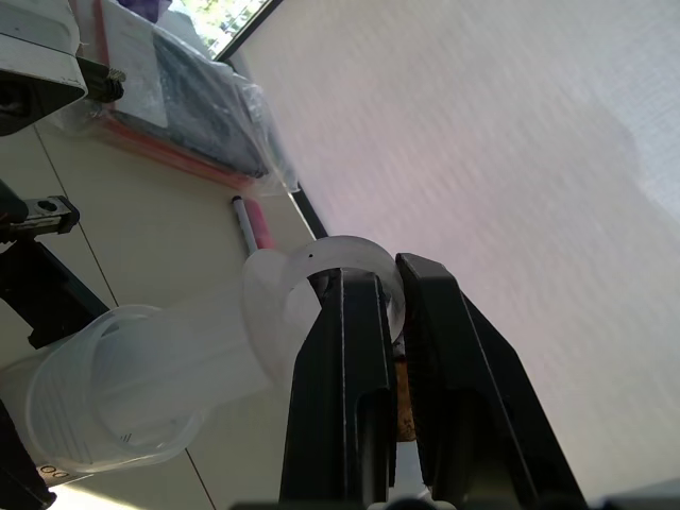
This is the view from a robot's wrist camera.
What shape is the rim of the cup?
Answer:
Round
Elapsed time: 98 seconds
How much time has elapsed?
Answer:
98 seconds
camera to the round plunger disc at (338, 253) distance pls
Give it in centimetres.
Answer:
9.6
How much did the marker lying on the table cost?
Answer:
I can't tell its price from the photo.
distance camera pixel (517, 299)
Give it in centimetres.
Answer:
76.3
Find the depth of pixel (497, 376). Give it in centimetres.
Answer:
6.2
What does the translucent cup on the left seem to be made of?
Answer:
It seems to be made of plastic.
